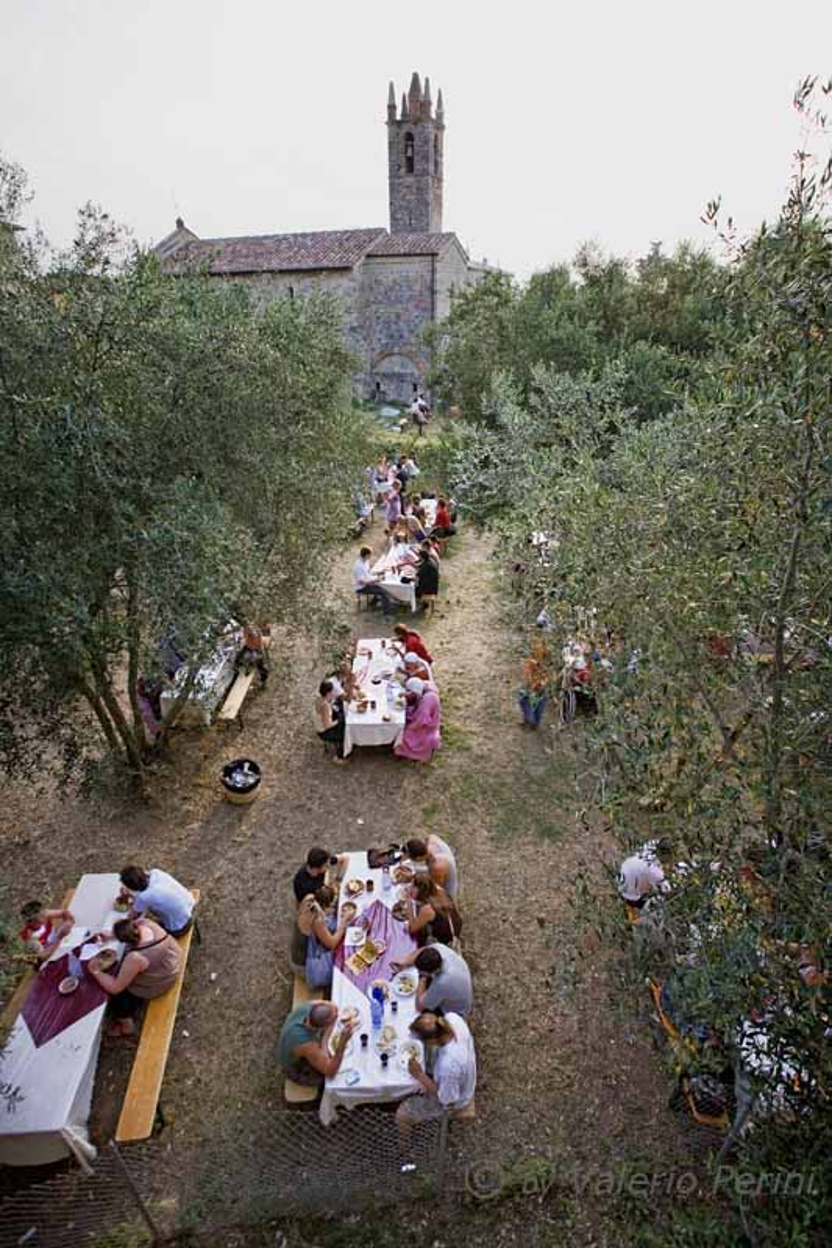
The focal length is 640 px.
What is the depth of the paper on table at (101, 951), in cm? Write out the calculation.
Endpoints: (78, 952), (119, 952)
Real size: about 38.2 cm
Size in the image = 119 - 78 = 41 px
Depth = focal length * real size / size in the image = 640 * 38.2 / 41 = 596.3 cm
